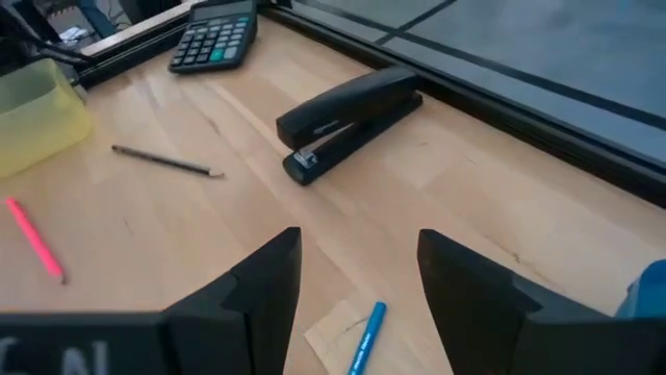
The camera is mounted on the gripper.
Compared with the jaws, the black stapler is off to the left.
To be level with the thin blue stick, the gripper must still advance 2.3 in.
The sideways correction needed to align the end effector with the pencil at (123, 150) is 10.1 in to the left.
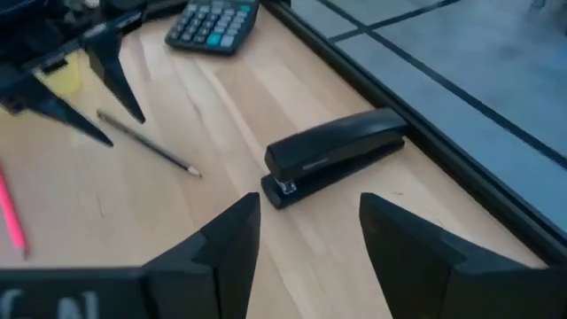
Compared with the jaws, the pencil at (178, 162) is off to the left.
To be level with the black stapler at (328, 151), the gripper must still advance 5.3 in.
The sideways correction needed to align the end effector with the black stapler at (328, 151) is 1.1 in to the right.
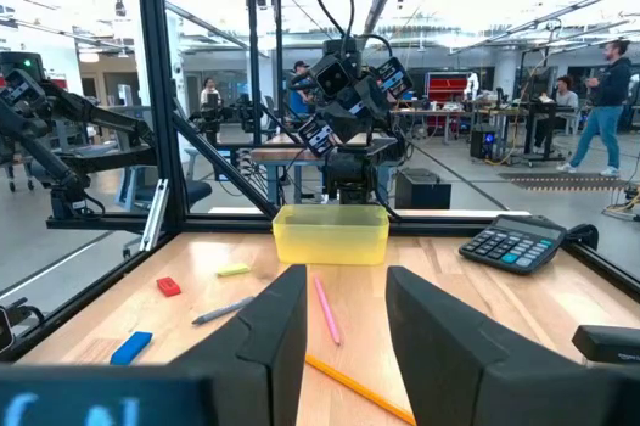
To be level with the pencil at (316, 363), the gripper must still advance 8.4 in.
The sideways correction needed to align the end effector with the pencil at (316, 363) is 0.4 in to the left.
